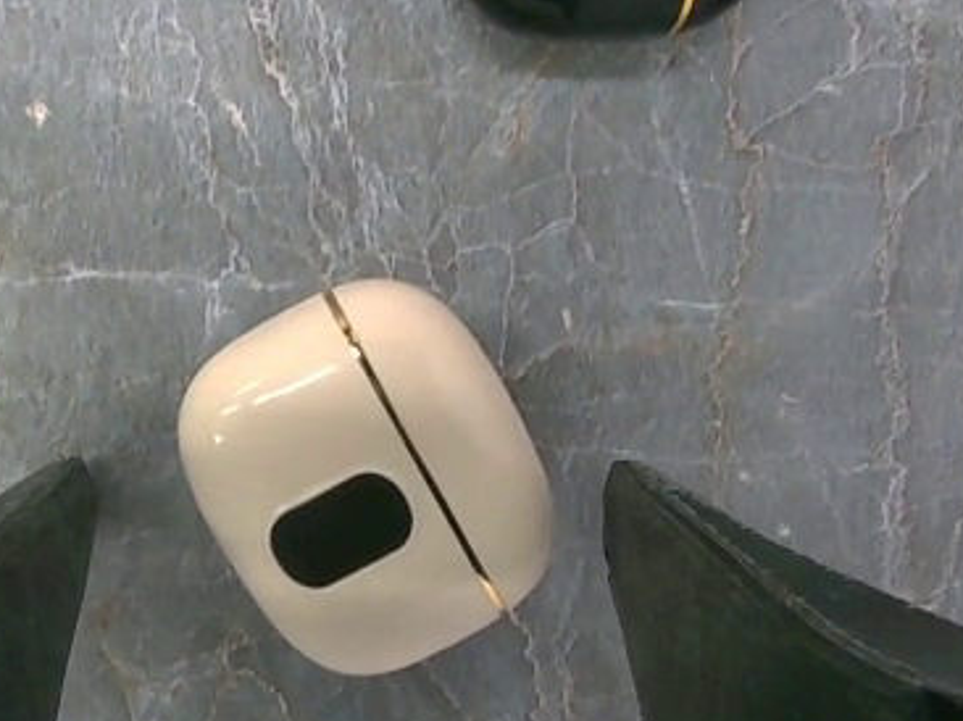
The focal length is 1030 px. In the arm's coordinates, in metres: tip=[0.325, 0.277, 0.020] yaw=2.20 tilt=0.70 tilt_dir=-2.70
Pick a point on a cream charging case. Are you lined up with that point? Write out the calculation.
Cream charging case: pixel (367, 474)
Where the gripper would land if it went straight down: (345, 500)
Error right in the image: about 0.001 m
Error up in the image: about 0.008 m
Image right, in the arm's axes = (cos(yaw), sin(yaw)) = (cos(2.20), sin(2.20)) = (-0.589, 0.808)
Image up, in the arm's axes = (-sin(yaw), cos(yaw)) = (-0.808, -0.589)
Move = error right * image right + error up * image up = 0.001 * (-0.589, 0.808) + 0.008 * (-0.808, -0.589) = (-0.007, -0.004) m
New position = tip + move = (0.325, 0.277) + (-0.007, -0.004) = (0.318, 0.273) m
Distance to move = sqrt((-0.007)^2 + (-0.004)^2) = 0.008 m
Lined up (within 0.02 m)? 0.008 < 0.02, so yes
